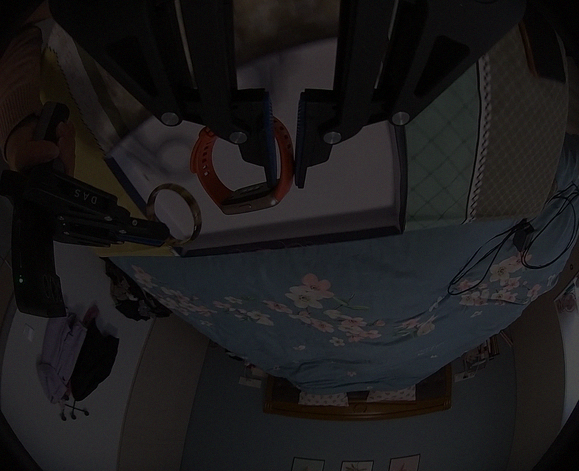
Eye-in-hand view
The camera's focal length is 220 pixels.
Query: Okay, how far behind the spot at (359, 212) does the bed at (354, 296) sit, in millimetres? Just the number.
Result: 222
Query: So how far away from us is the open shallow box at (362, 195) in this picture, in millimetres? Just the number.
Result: 221
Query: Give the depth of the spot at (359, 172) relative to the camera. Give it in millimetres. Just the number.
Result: 202
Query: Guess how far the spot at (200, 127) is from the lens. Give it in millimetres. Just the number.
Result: 188
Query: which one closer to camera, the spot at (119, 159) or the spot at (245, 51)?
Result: spot at (245, 51)
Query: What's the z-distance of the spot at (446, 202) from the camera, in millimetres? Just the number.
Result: 202
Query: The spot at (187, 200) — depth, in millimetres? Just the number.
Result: 179
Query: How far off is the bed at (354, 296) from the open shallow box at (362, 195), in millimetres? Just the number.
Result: 301
